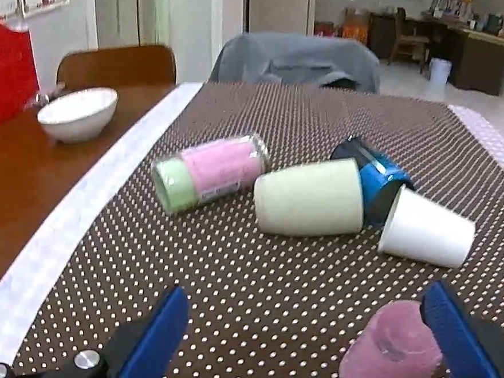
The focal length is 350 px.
The real width of the white paper cup located at column 421, row 229 is roughly 5.9 cm.
The distance between the lens and the white paper cup located at column 421, row 229 is 32.4 cm.
